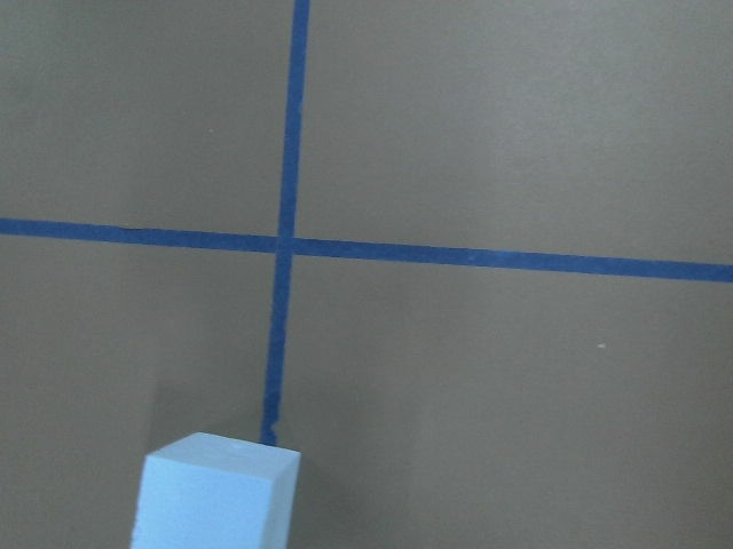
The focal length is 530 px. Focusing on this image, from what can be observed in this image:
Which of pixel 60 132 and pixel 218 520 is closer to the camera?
pixel 218 520

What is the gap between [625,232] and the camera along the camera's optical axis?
29.2cm

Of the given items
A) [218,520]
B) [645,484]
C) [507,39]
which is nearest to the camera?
[218,520]

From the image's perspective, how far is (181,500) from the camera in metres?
0.221

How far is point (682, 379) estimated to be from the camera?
0.924ft

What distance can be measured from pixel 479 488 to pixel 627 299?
0.428 feet

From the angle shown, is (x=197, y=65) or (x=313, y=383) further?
(x=197, y=65)

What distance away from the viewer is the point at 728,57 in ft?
0.981

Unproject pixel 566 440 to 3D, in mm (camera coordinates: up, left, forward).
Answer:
(-90, -107, 282)

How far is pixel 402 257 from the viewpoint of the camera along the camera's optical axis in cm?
29.8

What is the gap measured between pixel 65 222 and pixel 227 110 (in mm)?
117

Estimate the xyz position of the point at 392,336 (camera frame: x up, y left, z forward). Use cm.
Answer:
(-3.6, -1.4, 29.4)

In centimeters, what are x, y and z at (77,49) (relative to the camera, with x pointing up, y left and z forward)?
(13.7, 17.8, 32.4)

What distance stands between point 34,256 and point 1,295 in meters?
0.030

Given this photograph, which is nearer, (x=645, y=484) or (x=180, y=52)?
(x=645, y=484)

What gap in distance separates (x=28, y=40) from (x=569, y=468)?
40.8 centimetres

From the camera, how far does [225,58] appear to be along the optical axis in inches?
12.45

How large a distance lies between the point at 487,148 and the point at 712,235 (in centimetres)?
13.2

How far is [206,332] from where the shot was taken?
0.301 meters

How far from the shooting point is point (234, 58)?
1.036 feet

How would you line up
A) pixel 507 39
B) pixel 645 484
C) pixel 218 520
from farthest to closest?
1. pixel 507 39
2. pixel 645 484
3. pixel 218 520

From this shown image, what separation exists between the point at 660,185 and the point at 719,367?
0.338 ft

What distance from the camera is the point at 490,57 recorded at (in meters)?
0.307
